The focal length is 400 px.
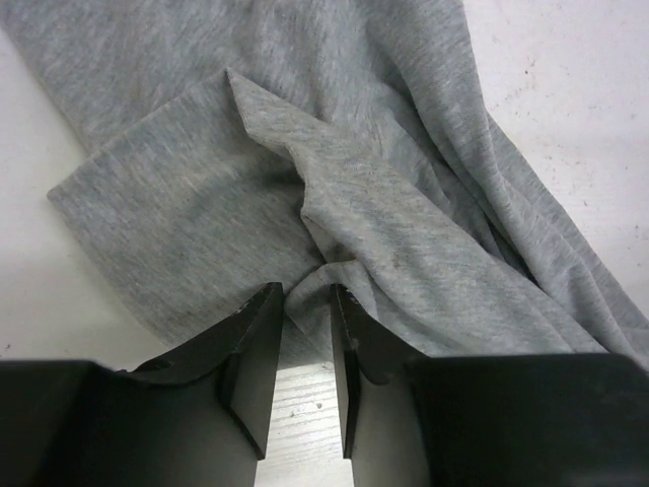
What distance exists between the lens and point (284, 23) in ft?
0.54

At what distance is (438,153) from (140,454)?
180 mm

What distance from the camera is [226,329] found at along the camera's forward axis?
97 millimetres

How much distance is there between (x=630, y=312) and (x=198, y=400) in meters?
0.26

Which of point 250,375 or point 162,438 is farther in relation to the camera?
point 250,375

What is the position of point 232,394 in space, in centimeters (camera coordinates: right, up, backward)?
(-1.6, -2.7, -7.3)

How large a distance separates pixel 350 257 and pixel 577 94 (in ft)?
0.57

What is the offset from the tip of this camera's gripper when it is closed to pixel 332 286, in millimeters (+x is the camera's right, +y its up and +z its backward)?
(10, 3, 4)

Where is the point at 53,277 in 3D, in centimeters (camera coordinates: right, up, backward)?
(-10.5, -1.1, -15.7)

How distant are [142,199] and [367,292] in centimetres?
9.3

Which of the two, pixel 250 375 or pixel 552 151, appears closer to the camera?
pixel 250 375

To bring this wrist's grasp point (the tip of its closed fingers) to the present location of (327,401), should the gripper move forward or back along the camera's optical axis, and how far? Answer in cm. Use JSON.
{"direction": "forward", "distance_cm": 4.1}

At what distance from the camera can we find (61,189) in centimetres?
14.4

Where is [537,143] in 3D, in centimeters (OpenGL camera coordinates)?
(12.2, 5.8, -21.6)

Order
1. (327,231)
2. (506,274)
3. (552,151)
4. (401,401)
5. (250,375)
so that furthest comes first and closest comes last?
1. (552,151)
2. (506,274)
3. (327,231)
4. (250,375)
5. (401,401)

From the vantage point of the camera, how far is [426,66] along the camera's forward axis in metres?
0.17

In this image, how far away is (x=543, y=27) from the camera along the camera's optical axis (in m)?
0.21

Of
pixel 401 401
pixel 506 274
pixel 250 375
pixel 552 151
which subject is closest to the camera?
pixel 401 401

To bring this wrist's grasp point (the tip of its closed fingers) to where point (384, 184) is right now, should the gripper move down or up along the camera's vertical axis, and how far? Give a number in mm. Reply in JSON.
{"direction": "up", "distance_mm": 42}

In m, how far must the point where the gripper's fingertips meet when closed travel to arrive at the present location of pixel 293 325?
0.02

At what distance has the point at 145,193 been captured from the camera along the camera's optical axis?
0.484 feet

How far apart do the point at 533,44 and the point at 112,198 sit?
22.4 centimetres

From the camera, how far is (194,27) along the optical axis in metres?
0.17

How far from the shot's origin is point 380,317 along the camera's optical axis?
170 mm

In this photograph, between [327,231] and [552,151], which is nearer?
[327,231]

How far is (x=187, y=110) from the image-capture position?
151mm

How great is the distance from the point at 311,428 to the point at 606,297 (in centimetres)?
17.6
